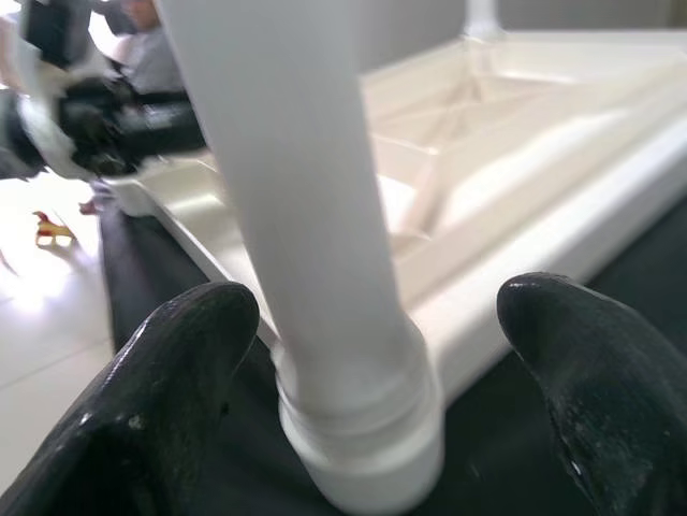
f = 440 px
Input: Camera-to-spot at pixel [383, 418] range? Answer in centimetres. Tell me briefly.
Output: 11.9 cm or so.
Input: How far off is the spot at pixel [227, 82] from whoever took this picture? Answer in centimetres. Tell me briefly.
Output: 8.1 cm from the camera.
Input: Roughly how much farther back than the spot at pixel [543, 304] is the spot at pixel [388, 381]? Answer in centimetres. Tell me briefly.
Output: Close to 3.4 cm.
